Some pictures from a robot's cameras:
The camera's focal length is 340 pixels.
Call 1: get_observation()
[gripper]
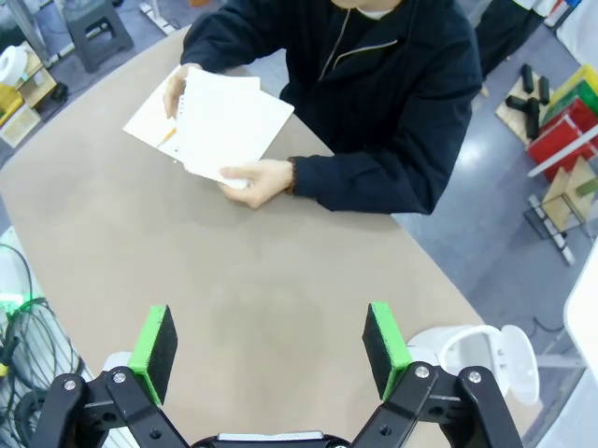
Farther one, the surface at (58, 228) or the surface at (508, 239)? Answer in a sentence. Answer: Depth comparison of the surface at (58, 228) and the surface at (508, 239): the farther is the surface at (508, 239).
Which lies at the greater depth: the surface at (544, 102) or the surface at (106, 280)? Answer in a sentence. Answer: Of the two, the surface at (544, 102) and the surface at (106, 280), the farther is the surface at (544, 102).
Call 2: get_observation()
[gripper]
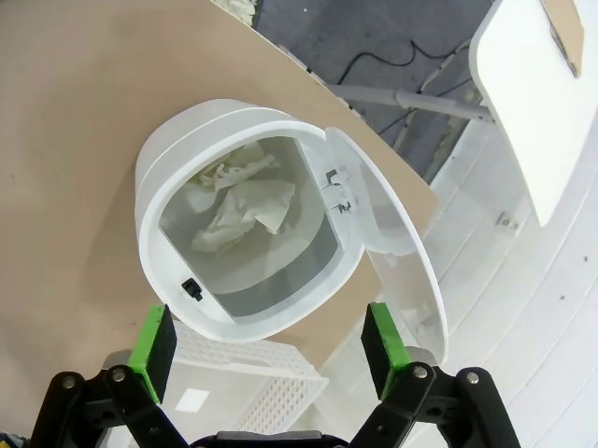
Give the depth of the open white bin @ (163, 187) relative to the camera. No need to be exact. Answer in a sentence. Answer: Looking through the camera, the open white bin @ (163, 187) is about 6 inches away.
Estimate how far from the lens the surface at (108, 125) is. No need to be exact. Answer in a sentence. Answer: In this image, the depth of the surface at (108, 125) is roughly 9 inches.
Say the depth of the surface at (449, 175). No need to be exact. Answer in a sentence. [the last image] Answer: Looking through the camera, the surface at (449, 175) is about 64 inches away.
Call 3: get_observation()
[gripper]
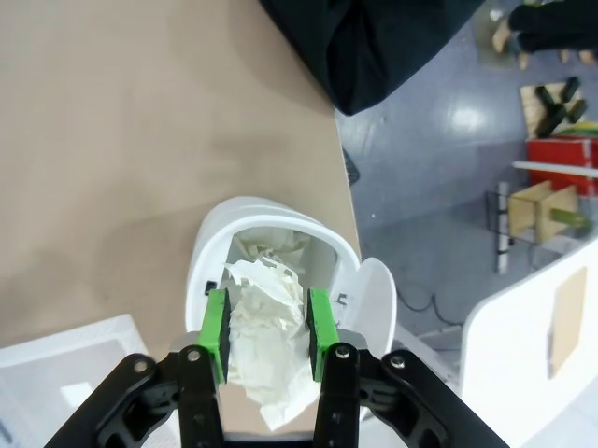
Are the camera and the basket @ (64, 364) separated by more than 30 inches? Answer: no
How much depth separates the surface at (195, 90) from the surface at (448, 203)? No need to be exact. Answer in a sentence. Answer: Along the depth axis, the surface at (448, 203) lies beyond the surface at (195, 90) by 47 inches.
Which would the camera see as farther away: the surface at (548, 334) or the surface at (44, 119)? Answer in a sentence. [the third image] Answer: Looking at the surface at (548, 334) and the surface at (44, 119), the one further back is the surface at (548, 334).
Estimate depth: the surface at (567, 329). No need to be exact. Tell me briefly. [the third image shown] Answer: The depth of the surface at (567, 329) is 24 inches.
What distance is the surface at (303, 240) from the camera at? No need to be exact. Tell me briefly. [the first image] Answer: The surface at (303, 240) sits 23 inches from the camera.
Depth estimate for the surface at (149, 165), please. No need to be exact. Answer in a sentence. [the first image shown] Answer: The estimated depth of the surface at (149, 165) from the camera is 23 inches.
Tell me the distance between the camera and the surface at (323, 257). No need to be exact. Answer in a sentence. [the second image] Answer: In camera coordinates, the surface at (323, 257) has a depth of 10 inches.
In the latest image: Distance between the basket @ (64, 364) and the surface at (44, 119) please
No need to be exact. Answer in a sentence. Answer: The distance of the basket @ (64, 364) from the surface at (44, 119) is about 12 inches.
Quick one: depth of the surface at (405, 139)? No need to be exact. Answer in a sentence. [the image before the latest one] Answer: The surface at (405, 139) has a depth from the camera of 60 inches.
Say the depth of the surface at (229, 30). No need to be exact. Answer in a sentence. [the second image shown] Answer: In camera coordinates, the surface at (229, 30) has a depth of 10 inches.
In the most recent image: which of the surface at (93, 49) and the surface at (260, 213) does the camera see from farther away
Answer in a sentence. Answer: For the surface at (93, 49) versus the surface at (260, 213), the deeper object is the surface at (93, 49).
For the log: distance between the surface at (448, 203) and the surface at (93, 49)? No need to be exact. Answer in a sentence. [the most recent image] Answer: The real-world distance between the surface at (448, 203) and the surface at (93, 49) is approximately 61 inches.
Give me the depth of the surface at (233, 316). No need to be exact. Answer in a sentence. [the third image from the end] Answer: In camera coordinates, the surface at (233, 316) has a depth of 21 inches.
